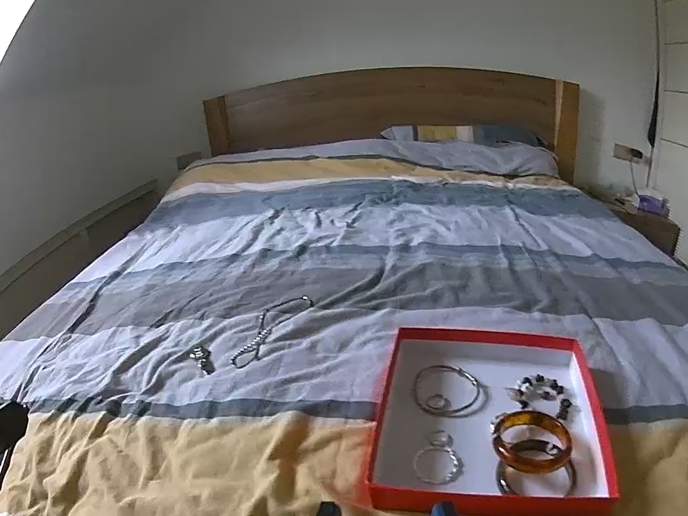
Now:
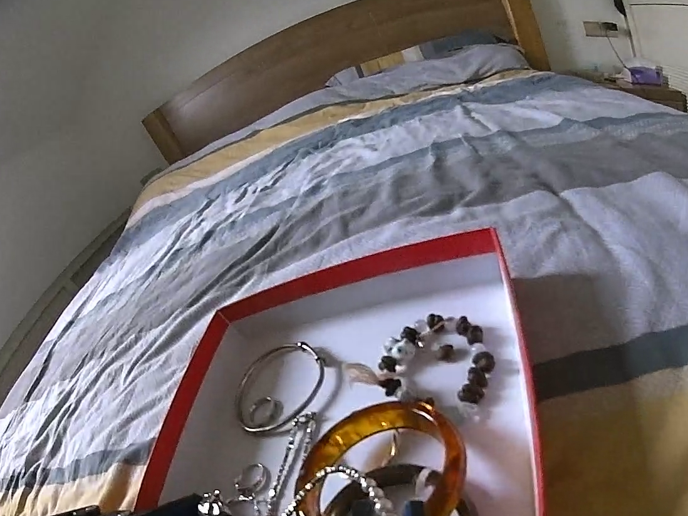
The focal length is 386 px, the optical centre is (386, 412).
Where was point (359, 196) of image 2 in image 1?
[456, 272]
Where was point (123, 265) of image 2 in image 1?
[176, 238]
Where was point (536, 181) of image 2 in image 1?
[580, 306]
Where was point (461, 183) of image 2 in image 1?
[533, 292]
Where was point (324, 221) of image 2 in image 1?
[434, 283]
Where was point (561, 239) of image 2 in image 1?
[596, 349]
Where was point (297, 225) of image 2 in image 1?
[409, 277]
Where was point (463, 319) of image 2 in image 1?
[554, 381]
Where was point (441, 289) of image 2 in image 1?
[539, 361]
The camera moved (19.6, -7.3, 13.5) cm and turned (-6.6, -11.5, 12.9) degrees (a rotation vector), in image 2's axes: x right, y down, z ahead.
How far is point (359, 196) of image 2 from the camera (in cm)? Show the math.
In image 1: (456, 272)
Lens distortion: too large to triangulate
Depth ~ 39.5 cm
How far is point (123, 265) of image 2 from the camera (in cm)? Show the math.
In image 1: (176, 238)
Lens distortion: too large to triangulate
Depth ~ 79.5 cm
